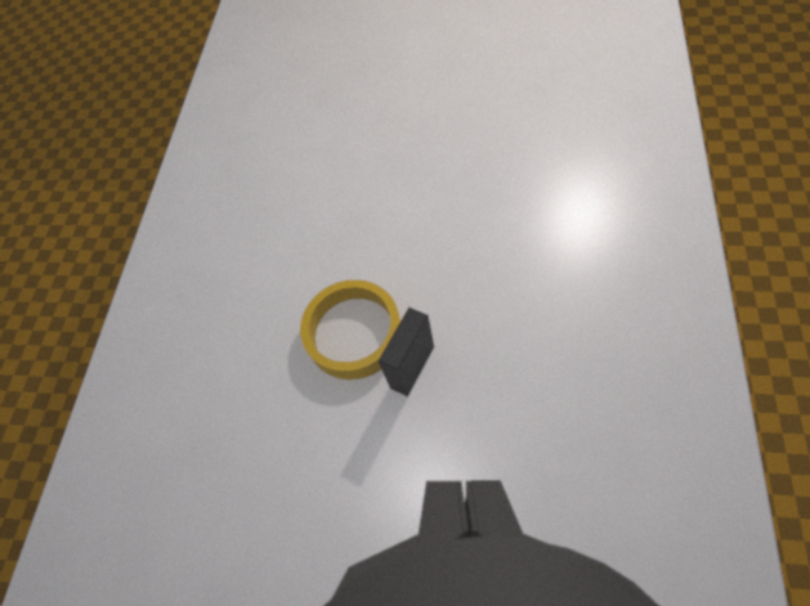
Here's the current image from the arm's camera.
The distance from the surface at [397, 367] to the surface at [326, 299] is 129 mm.
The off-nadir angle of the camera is 28°.
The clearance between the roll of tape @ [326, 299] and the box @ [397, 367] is 11 mm.
